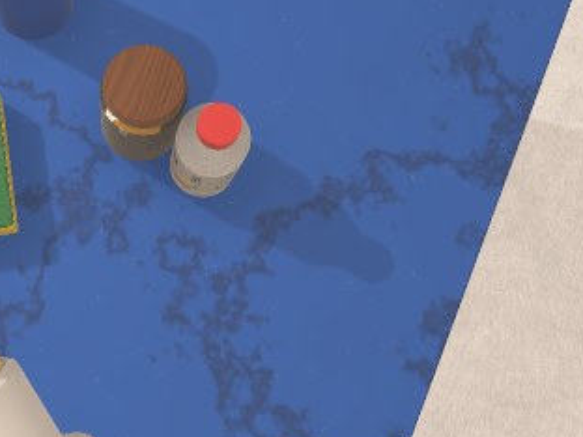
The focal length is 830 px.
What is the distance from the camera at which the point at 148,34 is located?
692mm

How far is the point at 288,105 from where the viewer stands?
70.5cm

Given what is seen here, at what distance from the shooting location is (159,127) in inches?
23.33

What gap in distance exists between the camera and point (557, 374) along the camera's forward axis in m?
1.366

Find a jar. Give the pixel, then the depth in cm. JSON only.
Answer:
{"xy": [142, 101], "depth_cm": 57.5}

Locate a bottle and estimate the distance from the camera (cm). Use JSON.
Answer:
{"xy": [210, 148], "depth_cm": 58.0}

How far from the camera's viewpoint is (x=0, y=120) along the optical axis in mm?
619

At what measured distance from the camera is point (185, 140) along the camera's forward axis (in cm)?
59.1

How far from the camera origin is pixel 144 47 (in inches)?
22.95
